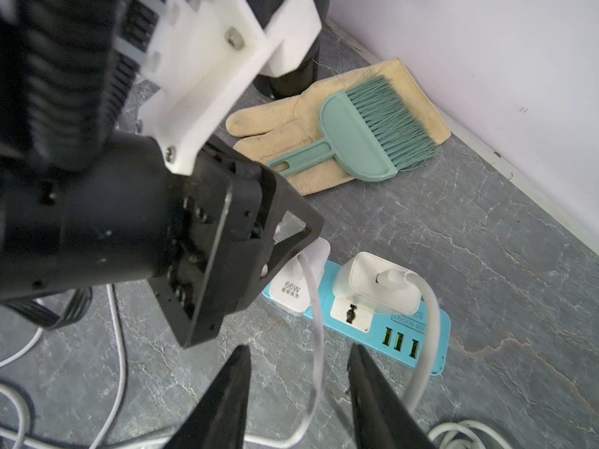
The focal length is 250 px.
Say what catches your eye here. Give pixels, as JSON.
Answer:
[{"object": "white laptop charger", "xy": [375, 284]}, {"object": "blue power strip", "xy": [437, 349]}]

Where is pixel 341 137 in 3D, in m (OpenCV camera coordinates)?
(0.047, -0.093, 0.287)

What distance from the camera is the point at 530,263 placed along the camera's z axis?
0.255 meters

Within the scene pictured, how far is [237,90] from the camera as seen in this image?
8.7 centimetres

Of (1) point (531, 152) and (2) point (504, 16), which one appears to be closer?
(2) point (504, 16)

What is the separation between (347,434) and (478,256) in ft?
0.646

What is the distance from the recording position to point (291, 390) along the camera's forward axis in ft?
0.705

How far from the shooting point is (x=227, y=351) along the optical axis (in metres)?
0.224

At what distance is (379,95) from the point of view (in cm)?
31.3

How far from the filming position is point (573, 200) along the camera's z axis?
0.917 ft

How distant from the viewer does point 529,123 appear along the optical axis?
278 millimetres

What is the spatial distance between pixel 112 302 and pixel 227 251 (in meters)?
0.224

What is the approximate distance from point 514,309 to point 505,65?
0.233 m

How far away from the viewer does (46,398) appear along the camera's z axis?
0.210 meters

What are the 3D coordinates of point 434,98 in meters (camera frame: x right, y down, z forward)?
(0.181, -0.158, 0.340)

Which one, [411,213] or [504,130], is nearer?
[411,213]

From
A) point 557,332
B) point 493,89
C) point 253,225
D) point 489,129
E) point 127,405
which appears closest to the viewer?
point 253,225

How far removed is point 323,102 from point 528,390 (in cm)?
32.6
